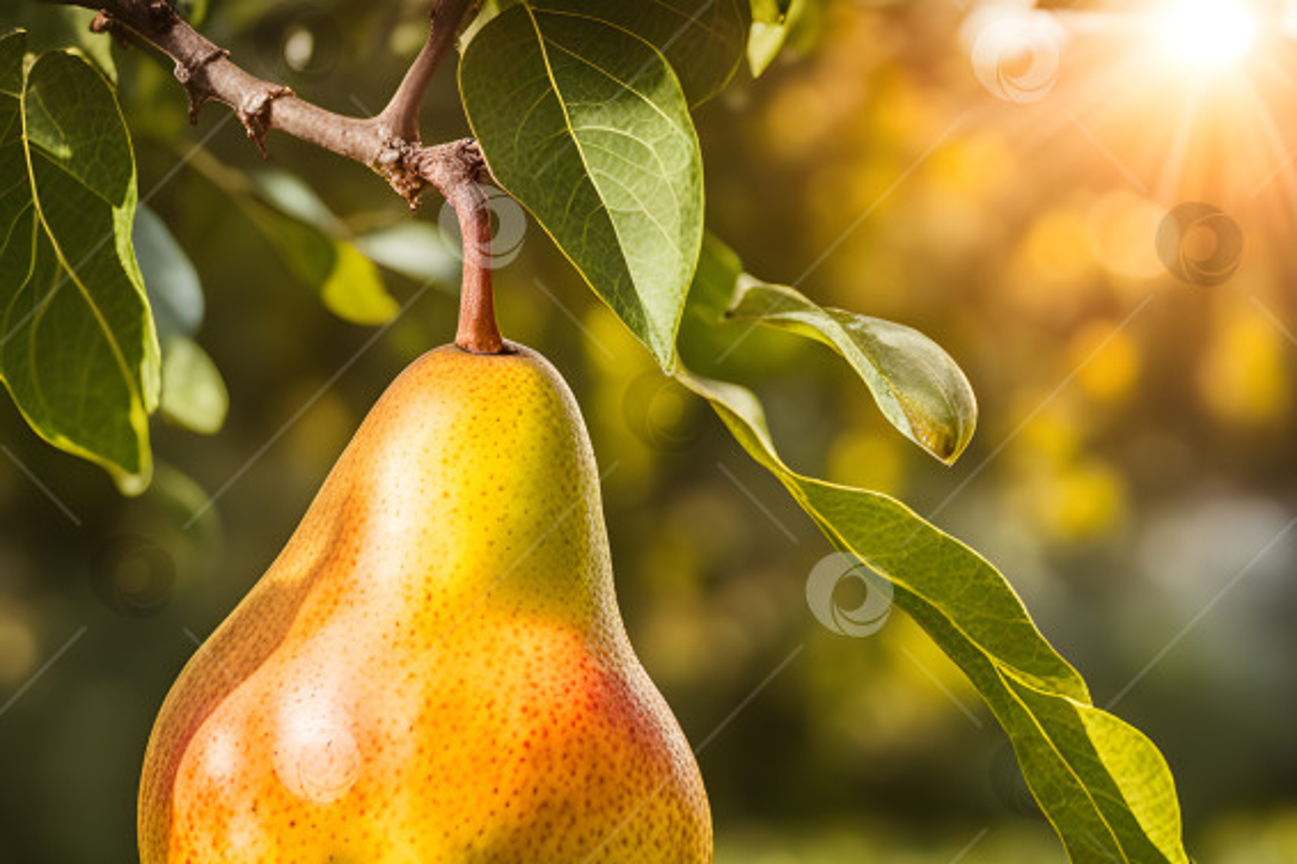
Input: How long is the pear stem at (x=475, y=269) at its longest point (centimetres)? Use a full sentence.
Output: The maximum extent of the pear stem at (x=475, y=269) is roughly 3.1 cm.
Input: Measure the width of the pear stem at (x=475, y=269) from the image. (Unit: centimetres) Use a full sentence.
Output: The pear stem at (x=475, y=269) is approximately 0.5 cm in width.
